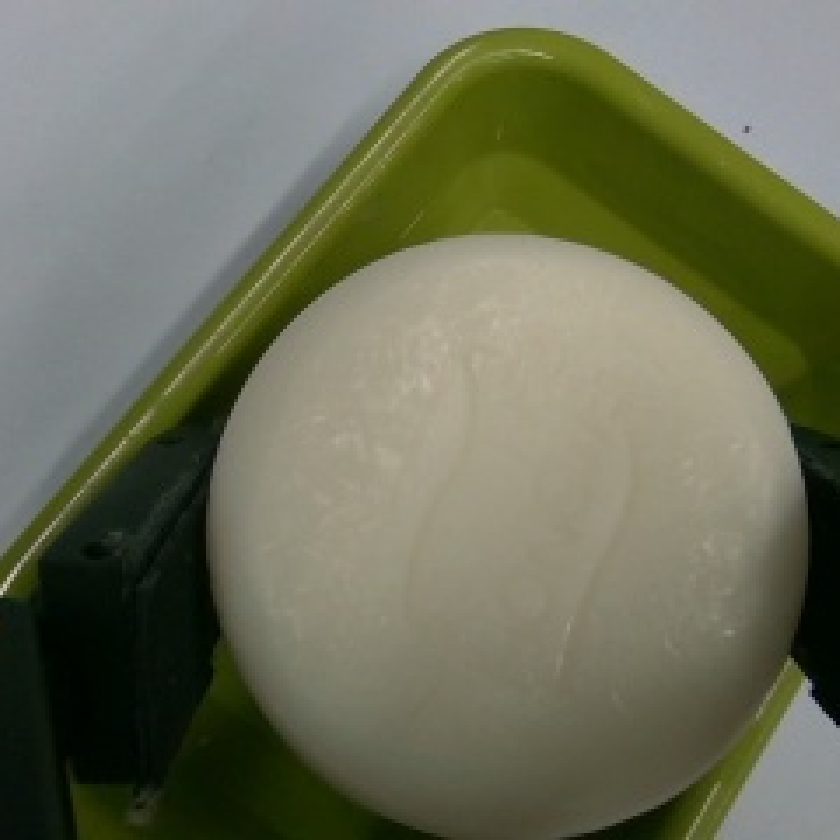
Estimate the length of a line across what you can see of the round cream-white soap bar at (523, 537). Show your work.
Actual size ≈ 6.0 cm
Edge pixels: (211, 537), (803, 537)
Apparent size = 803 - 211 = 592 px
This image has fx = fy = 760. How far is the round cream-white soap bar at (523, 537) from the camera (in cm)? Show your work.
Distance = focal length · actual size / apparent size = 760 · 6.0 / 592 = 7.7 cm
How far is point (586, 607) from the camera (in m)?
0.07
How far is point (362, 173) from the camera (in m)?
0.11
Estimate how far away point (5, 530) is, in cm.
13.3
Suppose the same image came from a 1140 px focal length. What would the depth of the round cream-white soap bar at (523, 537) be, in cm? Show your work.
Distance = focal length · actual size / apparent size = 1140 · 6.0 / 592 = 11.6 cm
